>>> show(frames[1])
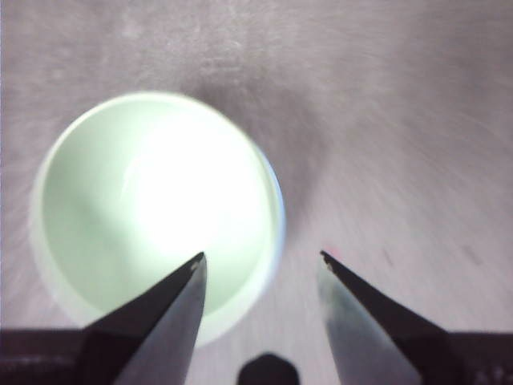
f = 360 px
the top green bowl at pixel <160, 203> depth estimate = 27 centimetres
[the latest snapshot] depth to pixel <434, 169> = 25 centimetres
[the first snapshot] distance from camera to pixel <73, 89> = 31 centimetres
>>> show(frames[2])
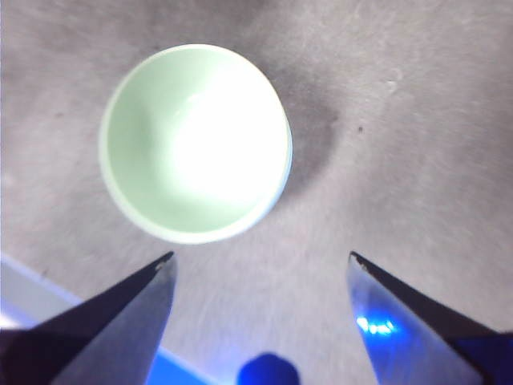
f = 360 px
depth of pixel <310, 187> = 32 centimetres
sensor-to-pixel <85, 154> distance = 37 centimetres
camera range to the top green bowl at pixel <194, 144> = 34 centimetres
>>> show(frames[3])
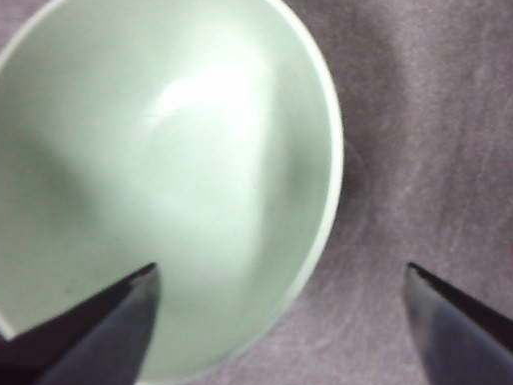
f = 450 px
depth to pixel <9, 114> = 18 centimetres
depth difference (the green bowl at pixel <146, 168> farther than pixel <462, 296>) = 10 centimetres
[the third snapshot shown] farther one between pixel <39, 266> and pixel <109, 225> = pixel <109, 225>
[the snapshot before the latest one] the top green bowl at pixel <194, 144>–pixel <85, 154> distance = 12 centimetres
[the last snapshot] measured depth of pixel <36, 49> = 18 centimetres
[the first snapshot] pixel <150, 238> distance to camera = 26 centimetres
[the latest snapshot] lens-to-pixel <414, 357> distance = 16 centimetres
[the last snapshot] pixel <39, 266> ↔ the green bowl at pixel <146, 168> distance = 6 centimetres
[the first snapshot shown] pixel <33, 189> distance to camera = 31 centimetres
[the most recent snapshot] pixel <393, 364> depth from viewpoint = 17 centimetres
